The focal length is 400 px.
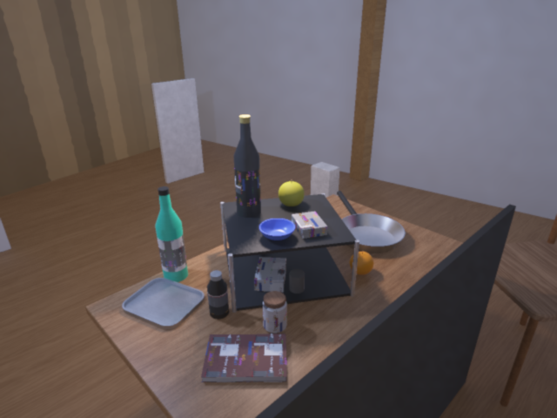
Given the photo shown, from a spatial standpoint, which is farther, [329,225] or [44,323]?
[44,323]

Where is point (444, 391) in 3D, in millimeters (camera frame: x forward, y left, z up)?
(1398, -586, -644)

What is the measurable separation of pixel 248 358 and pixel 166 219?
45.7 cm

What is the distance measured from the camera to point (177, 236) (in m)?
1.17

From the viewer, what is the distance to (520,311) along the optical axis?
2.00 meters

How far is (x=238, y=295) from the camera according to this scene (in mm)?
1152

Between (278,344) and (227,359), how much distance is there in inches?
5.01

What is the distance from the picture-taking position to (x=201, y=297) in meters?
1.16

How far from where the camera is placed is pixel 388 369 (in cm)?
91.2

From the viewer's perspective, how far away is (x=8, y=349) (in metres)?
1.80

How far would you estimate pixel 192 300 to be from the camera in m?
1.15

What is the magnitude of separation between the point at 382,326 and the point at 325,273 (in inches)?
17.86

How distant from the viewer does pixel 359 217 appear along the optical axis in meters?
1.53

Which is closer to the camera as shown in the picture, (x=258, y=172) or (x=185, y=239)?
(x=258, y=172)

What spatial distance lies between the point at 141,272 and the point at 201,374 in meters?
1.57

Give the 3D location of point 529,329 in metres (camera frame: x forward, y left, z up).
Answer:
(1.355, -0.859, -0.412)

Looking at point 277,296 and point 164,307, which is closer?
point 277,296
